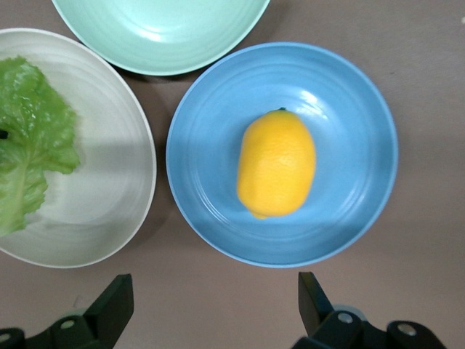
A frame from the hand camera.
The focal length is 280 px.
Which is horizontally closer to the right edge of the image, the lettuce or the lemon?
the lemon
Which edge of the photo, left or right, is the beige plate near <109, 182> nearer to?
left
The left gripper takes the lemon and the right gripper takes the blue plate near <349, 109>, both held across their width. Which gripper is opened further, left arm or right arm?
right arm
To photograph it on a seamless paper sweep, which of the blue plate near <349, 109> or the lemon would need the longer sheet?
the blue plate
If you cropped inward from the left edge of this photo, which would be cut off first, the lemon or the lettuce?
the lettuce
Does the part of the beige plate near <109, 182> lie within pixel columns 0 to width / 2?
yes
